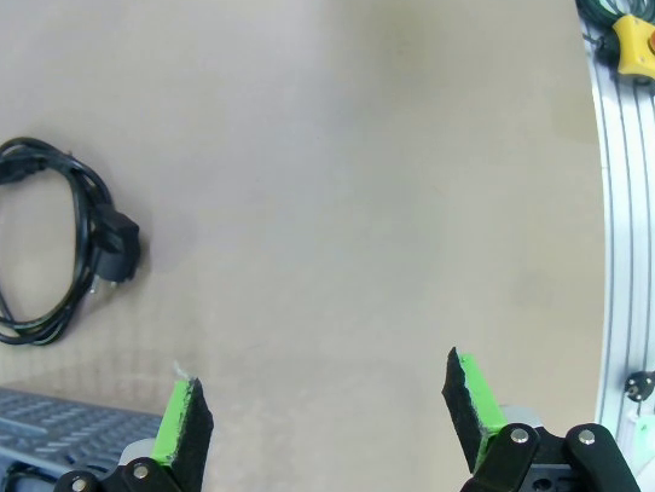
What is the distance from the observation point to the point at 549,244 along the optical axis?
0.926ft

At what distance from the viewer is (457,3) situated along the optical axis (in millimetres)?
299

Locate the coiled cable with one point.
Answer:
(30,244)

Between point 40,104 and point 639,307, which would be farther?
point 639,307

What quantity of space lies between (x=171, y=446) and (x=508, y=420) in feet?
0.279

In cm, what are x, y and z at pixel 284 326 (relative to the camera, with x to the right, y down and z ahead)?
(-2.8, 5.3, 28.3)

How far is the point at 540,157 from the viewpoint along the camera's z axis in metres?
0.287

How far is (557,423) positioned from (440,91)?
0.839ft

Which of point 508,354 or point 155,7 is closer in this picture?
point 508,354

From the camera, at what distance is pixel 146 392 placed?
282 mm

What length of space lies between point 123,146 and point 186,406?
0.244 meters

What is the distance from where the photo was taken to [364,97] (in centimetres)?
29.4

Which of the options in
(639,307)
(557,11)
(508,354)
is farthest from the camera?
(639,307)

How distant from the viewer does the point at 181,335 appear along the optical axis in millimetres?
285

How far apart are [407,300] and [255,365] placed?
11.0 cm

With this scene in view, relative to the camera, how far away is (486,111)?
0.955 ft

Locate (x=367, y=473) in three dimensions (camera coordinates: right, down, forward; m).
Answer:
(0.028, 0.156, 0.273)

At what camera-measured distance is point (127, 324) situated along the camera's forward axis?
0.286 m
